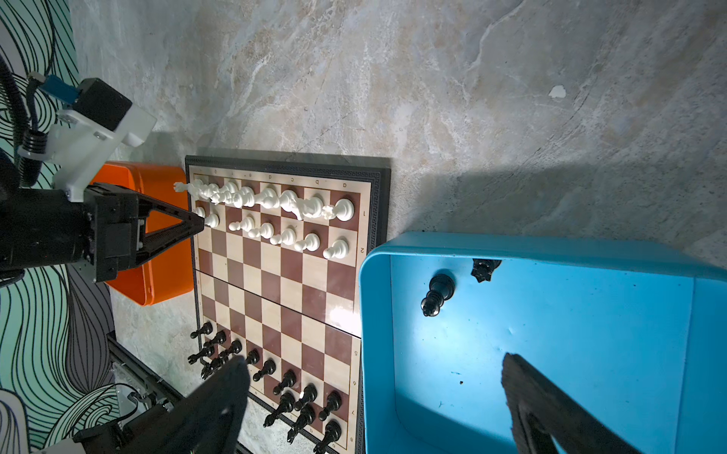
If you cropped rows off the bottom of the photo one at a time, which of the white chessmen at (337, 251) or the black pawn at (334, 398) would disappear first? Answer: the black pawn
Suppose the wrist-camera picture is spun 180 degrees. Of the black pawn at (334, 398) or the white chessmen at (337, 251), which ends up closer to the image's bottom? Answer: the white chessmen
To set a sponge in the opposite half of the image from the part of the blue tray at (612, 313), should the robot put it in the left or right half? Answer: left
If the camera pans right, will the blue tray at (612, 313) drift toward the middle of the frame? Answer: yes
